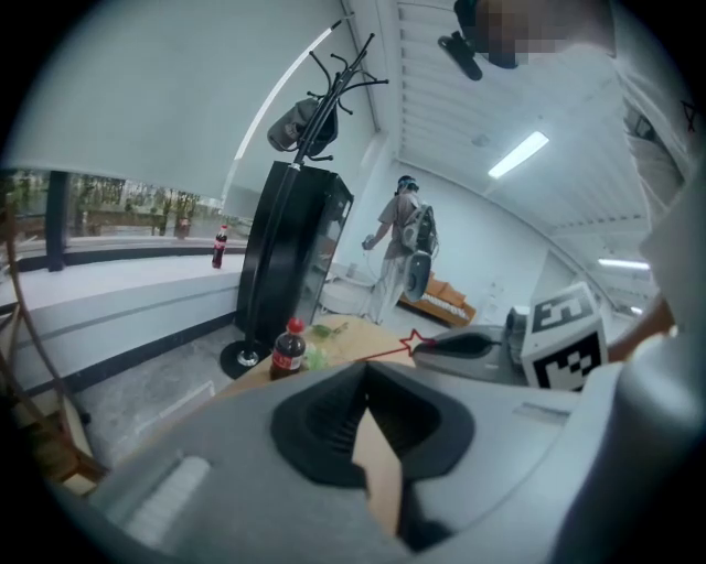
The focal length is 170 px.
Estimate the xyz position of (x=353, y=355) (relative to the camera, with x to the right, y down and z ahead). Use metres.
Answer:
(-0.017, 0.249, 0.511)

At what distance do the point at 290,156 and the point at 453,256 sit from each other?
3.072 m

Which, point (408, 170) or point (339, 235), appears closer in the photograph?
point (339, 235)

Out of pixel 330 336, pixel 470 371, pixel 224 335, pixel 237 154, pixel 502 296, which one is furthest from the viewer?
pixel 502 296

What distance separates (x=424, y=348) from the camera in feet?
0.641

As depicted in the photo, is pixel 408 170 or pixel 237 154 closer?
pixel 237 154

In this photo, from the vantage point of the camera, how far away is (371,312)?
1.647 m

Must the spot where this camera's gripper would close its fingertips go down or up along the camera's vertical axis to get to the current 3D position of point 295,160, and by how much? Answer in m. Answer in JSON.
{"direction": "up", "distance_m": 0.533}

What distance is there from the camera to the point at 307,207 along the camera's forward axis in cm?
73.7

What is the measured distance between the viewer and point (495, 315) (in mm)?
2909

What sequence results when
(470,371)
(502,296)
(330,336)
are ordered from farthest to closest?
(502,296) → (330,336) → (470,371)

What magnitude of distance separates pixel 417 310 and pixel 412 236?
1.899 metres

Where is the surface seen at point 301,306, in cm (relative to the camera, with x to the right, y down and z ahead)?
(-33.5, 16.3, 93.8)

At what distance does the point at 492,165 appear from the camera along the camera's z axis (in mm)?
1941

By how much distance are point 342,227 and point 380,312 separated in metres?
0.911

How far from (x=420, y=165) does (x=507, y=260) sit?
8.513 ft

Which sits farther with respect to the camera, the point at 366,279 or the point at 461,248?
the point at 461,248

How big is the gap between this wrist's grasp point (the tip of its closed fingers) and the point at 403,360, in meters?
0.552

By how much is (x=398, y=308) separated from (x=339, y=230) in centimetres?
197.5

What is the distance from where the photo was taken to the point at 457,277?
2986mm

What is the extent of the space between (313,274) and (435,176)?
3.259 metres

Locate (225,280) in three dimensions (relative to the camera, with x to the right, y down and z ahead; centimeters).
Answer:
(-73.3, 0.7, 77.2)

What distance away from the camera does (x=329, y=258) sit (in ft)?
3.518

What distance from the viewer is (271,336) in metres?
0.886

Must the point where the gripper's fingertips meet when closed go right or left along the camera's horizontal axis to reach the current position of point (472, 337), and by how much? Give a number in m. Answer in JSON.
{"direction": "right", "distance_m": 0.131}

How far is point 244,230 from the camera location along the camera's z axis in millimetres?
1119

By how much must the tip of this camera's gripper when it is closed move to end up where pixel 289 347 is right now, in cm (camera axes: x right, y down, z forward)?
(-13.7, 7.5, 17.4)
